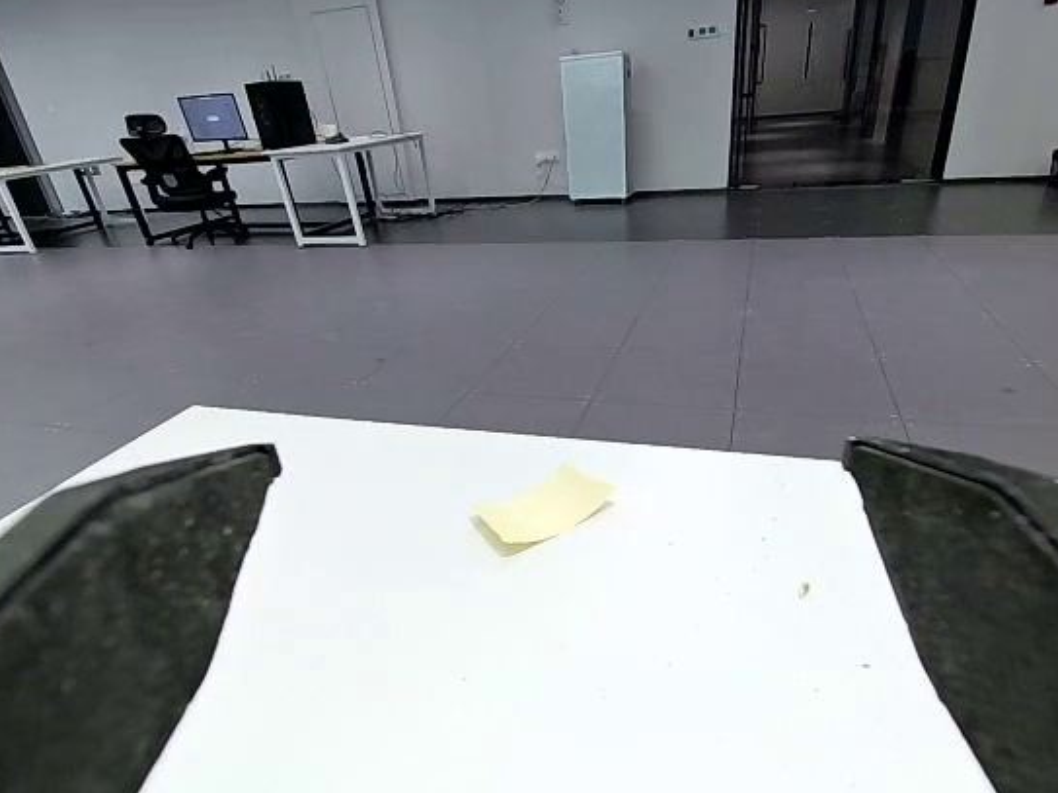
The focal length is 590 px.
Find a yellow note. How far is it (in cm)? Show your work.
Pixel: (569, 497)
Edges: (494, 532), (600, 481)
Size in the image = sqrt((600 - 494)^2 + (532 - 481)^2) = 118 px
Real size: about 8.7 cm
Depth = focal length * real size / size in the image = 590 * 8.7 / 118 = 43.5 cm
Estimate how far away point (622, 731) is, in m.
0.261
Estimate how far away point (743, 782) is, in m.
0.237
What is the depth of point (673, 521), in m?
0.391
